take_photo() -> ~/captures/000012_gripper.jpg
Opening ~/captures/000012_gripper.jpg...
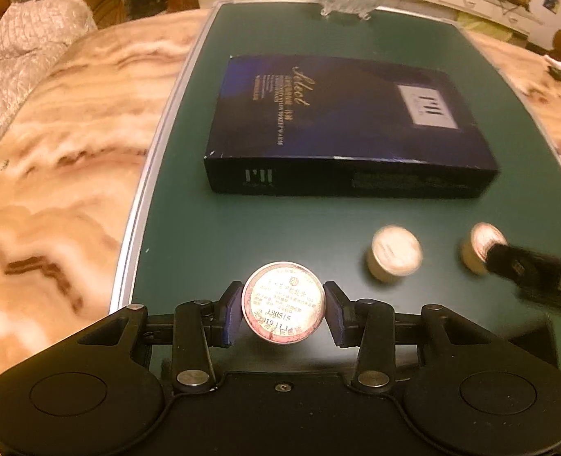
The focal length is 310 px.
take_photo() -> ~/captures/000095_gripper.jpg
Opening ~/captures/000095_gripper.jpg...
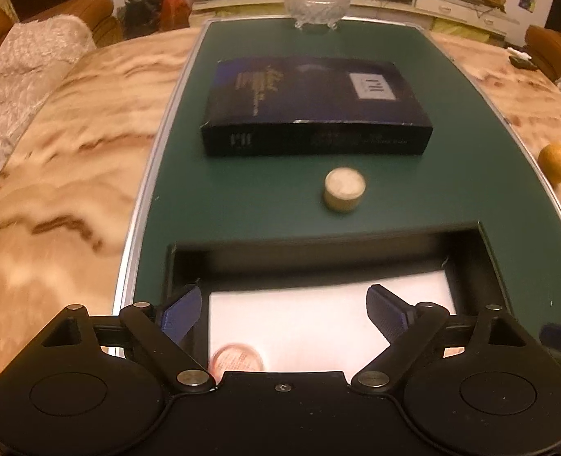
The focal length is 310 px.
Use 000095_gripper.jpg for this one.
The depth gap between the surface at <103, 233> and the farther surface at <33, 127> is 138mm.
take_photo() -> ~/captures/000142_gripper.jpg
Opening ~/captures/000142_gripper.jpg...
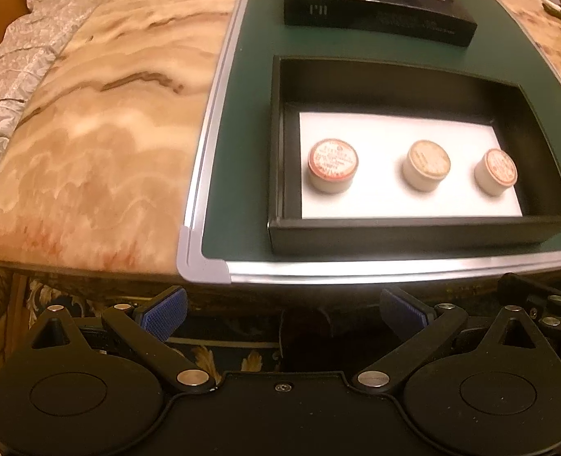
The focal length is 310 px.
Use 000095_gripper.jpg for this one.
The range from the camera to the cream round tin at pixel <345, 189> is 304mm.
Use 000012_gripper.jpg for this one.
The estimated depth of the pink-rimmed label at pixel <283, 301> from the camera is 137mm.
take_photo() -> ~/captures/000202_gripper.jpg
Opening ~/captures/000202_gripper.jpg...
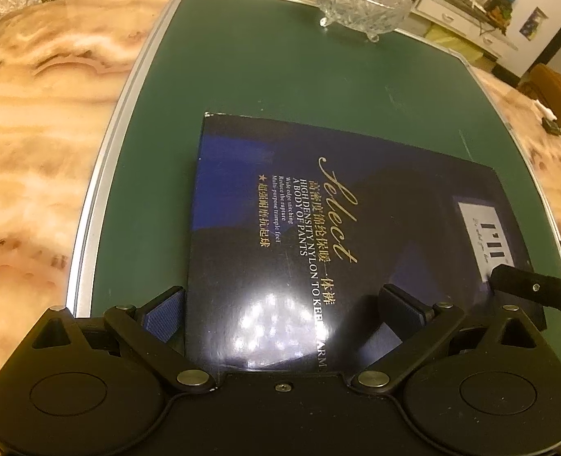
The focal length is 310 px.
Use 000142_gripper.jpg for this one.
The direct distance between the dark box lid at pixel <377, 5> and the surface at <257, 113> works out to 231mm.
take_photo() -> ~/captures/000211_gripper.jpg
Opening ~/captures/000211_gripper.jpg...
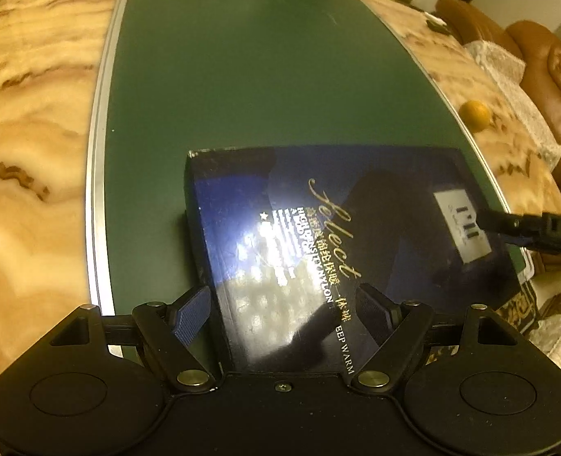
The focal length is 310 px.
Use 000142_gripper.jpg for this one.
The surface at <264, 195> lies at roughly 259mm from the camera.
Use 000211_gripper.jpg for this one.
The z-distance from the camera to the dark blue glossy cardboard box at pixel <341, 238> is 184mm.
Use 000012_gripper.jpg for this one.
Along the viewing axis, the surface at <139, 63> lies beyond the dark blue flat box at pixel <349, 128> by 178mm.
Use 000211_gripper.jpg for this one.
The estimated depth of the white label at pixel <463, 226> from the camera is 223mm.
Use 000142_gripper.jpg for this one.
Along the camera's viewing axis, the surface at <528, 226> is 187mm out.
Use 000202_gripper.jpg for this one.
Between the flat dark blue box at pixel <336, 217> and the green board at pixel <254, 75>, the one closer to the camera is the flat dark blue box.
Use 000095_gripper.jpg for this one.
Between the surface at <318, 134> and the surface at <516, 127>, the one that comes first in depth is the surface at <318, 134>.
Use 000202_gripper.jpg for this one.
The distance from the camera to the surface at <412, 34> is 478mm.
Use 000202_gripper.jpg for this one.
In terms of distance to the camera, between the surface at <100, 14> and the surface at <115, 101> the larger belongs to the surface at <100, 14>.
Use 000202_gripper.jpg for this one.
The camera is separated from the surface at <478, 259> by 188mm.
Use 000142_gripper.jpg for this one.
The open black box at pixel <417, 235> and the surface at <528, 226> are 104mm apart.
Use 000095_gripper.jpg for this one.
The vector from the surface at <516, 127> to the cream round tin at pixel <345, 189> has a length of 444mm.
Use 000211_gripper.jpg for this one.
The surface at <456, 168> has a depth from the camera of 249mm.
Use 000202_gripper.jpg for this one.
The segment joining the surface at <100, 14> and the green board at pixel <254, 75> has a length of 291mm.
